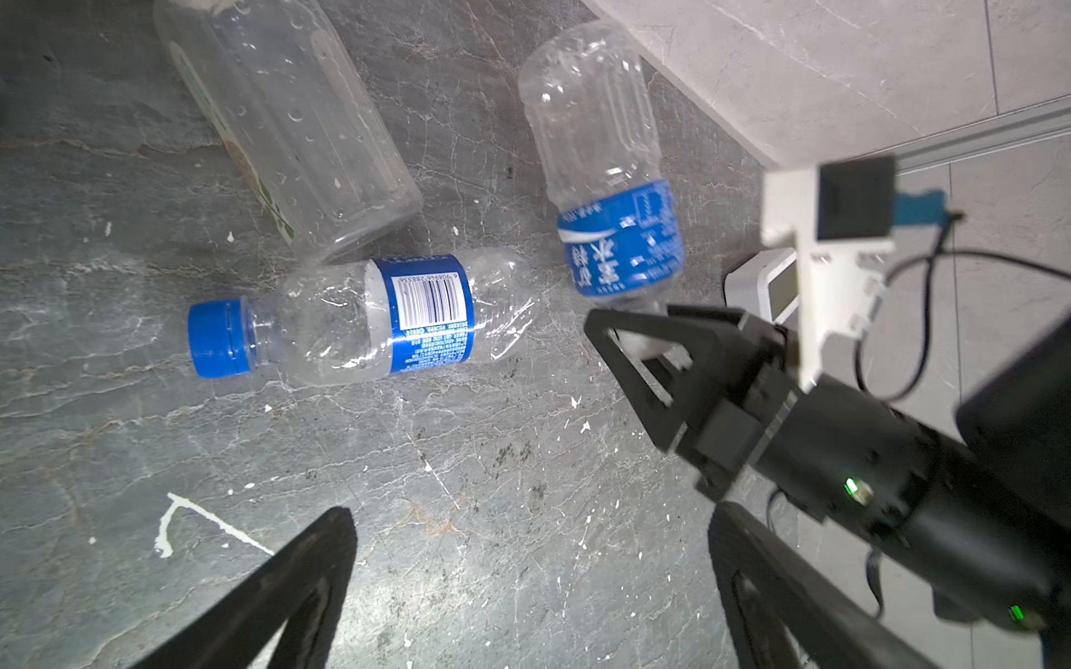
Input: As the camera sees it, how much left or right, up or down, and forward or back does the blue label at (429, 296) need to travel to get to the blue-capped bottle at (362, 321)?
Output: left 2.6 centimeters / down 1.1 centimeters / back 1.4 centimeters
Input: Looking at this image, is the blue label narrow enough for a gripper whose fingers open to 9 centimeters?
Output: yes
